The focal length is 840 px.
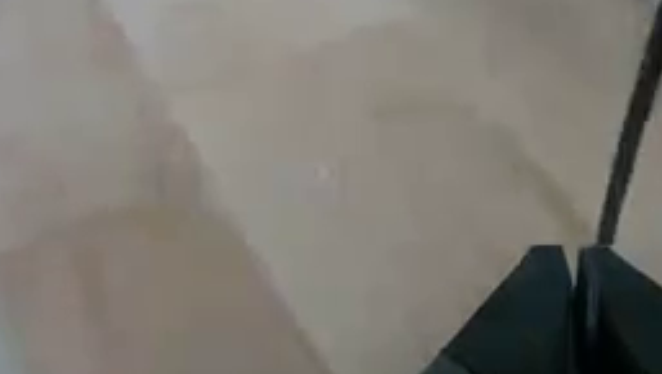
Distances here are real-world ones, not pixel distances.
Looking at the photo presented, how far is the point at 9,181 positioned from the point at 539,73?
8.0cm

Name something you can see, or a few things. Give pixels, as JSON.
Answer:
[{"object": "thin dark zip tie", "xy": [658, 55]}]

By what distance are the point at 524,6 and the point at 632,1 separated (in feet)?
0.075

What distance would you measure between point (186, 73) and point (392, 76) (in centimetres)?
3.1

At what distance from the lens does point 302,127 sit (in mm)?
125

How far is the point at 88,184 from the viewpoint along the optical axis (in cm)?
11.6

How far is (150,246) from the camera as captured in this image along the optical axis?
0.369 feet

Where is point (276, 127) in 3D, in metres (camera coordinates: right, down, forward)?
(-0.007, -0.009, 0.125)

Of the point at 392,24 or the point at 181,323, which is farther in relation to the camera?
the point at 392,24

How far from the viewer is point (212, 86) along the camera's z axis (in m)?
0.127

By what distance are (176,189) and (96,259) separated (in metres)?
0.014

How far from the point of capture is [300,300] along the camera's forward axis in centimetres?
11.1

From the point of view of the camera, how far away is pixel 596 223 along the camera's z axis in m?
0.122

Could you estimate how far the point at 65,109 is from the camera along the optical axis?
0.399ft

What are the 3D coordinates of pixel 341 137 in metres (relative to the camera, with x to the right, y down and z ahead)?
(0.002, -0.007, 0.125)

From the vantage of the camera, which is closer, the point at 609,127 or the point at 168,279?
the point at 168,279

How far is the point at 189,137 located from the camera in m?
0.122
